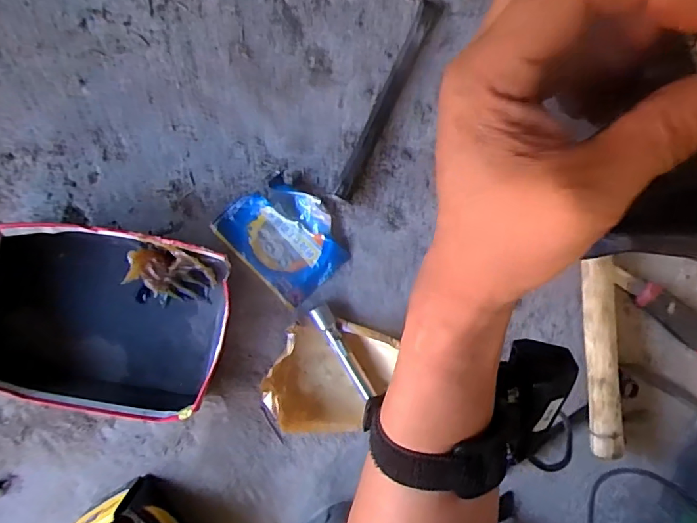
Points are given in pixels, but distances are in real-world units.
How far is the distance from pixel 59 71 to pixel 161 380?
315 millimetres

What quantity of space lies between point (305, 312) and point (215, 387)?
4.92 inches

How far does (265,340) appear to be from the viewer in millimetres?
514

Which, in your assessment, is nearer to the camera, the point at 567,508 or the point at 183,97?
the point at 183,97

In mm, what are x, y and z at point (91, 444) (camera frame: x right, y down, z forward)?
(-264, 189, 517)

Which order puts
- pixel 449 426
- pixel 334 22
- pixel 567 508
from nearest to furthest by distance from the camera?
1. pixel 449 426
2. pixel 334 22
3. pixel 567 508

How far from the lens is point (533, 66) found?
0.155m

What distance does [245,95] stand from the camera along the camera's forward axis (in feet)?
1.604

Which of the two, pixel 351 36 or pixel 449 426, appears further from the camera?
pixel 351 36

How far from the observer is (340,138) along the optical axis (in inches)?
19.74

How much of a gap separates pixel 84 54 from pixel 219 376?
13.48 inches

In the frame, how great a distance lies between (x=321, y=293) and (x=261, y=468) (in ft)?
0.656

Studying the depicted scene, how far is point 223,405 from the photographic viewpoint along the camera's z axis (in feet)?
1.699

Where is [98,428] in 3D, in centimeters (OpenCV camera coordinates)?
(-25.5, 17.0, 51.3)

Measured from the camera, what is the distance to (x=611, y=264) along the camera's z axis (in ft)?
1.651

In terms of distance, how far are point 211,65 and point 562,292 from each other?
17.17 inches

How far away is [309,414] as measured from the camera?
519 mm

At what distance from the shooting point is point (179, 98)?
1.597ft

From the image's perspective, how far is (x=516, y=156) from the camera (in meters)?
0.158

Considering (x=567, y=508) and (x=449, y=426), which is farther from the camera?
(x=567, y=508)

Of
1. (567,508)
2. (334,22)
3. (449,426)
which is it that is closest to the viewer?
(449,426)

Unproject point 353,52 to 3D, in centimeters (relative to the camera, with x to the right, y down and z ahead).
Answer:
(0.6, -21.1, 49.1)

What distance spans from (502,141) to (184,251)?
0.371 metres
